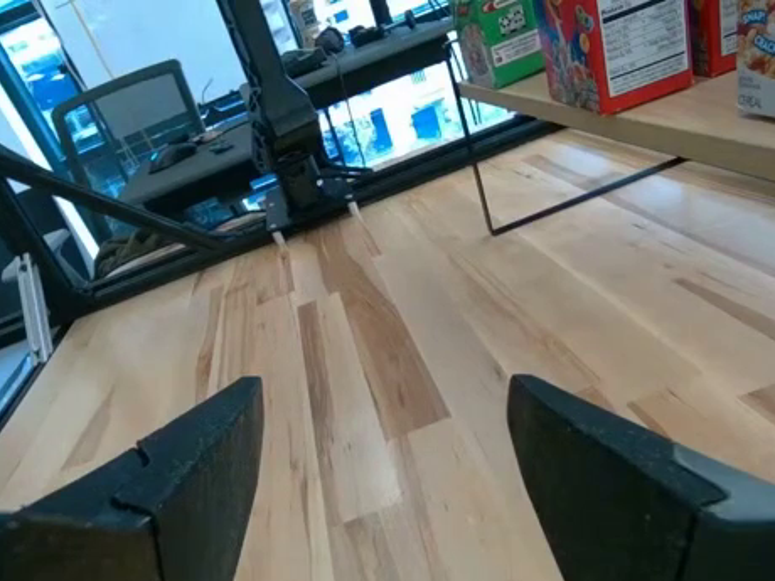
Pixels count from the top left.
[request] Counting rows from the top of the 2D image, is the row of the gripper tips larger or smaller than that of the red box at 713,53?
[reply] larger
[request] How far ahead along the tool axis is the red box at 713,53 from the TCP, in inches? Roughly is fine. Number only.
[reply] 7
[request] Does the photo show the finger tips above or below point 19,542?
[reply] above
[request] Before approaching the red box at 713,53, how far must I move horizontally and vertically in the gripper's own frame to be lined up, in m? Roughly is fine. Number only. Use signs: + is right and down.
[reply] [0.16, -0.08]
